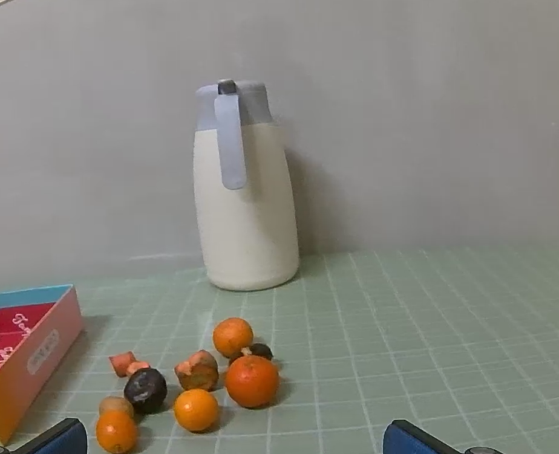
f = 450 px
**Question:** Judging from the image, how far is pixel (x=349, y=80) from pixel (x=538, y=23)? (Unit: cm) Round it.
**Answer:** Close to 36 cm.

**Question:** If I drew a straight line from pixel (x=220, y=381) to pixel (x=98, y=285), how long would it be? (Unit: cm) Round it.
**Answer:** ~37 cm

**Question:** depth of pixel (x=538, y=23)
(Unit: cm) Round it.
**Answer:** The camera is 62 cm from pixel (x=538, y=23).

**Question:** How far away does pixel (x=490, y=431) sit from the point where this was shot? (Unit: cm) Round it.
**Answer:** Roughly 28 cm.

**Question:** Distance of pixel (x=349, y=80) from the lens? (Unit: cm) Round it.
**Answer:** 66 cm.

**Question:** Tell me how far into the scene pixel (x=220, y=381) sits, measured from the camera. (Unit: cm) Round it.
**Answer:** About 37 cm from the camera.

